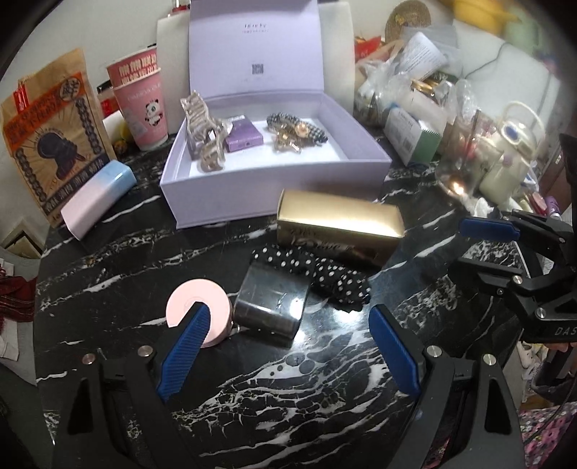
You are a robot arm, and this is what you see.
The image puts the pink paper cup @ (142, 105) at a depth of 0.235 m.
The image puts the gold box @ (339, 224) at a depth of 0.162 m.
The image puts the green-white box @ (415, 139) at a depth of 0.261 m.
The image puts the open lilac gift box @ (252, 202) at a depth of 0.208 m.
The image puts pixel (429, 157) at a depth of 0.276 m.
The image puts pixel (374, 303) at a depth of 0.176 m.
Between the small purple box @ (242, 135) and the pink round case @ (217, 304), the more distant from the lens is the small purple box.
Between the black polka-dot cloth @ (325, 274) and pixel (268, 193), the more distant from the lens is pixel (268, 193).
